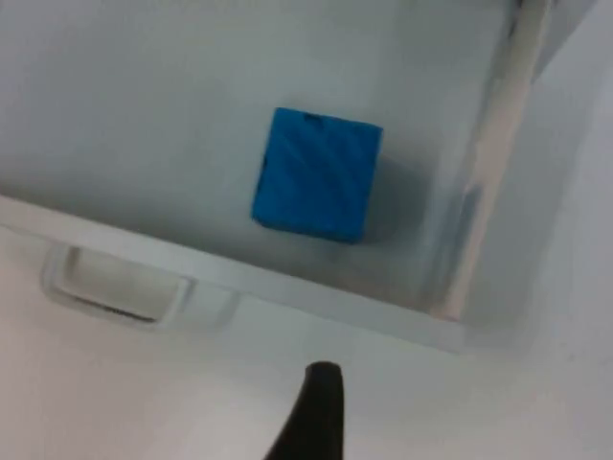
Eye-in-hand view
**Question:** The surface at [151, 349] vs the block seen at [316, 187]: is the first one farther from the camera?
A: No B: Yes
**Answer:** B

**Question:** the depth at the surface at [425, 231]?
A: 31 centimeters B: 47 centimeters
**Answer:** A

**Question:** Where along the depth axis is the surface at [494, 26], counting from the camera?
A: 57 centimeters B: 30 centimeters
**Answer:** B

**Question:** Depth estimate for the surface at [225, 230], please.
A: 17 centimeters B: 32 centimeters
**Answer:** B

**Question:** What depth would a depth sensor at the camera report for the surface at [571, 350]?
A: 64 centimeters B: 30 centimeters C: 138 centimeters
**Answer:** B

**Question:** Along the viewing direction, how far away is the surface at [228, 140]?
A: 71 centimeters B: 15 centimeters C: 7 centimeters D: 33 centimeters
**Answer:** D

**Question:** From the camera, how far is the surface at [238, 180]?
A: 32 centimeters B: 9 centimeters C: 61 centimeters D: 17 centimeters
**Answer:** A

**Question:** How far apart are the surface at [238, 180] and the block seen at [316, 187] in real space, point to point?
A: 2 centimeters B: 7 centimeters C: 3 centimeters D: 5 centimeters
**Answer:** B

